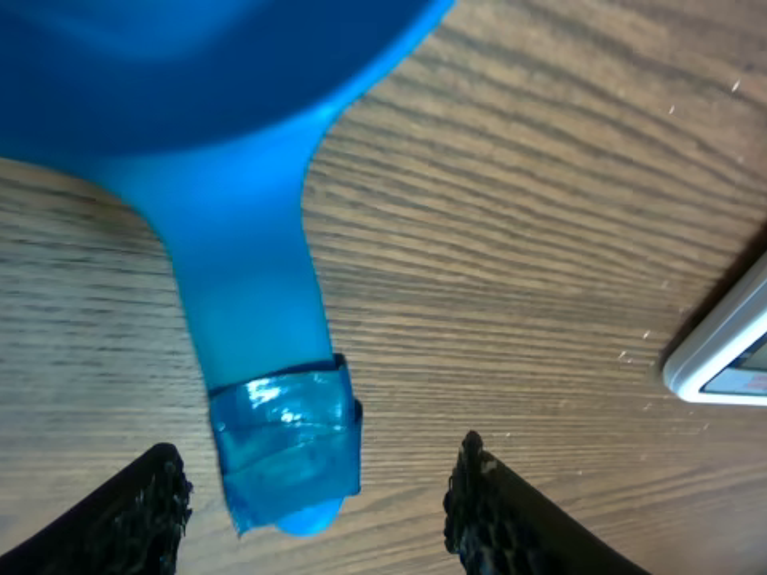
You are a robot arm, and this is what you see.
Q: How far ahead of the fingertips is the scale near (758, 356), measured along the gripper's pointing direction in centimetres? Return JSON.
A: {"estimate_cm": 8.5}
Q: I'm aiming for the scale near (758, 356): left or right from here? Return JSON.
A: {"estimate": "right"}
Q: In the wrist camera image, what side-to-side and up-down translation aligns the tool tip with the blue scoop near (232, 103) in centimetres? Return JSON. Count right and up as positive.
A: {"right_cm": -1.0, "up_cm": 6.5}
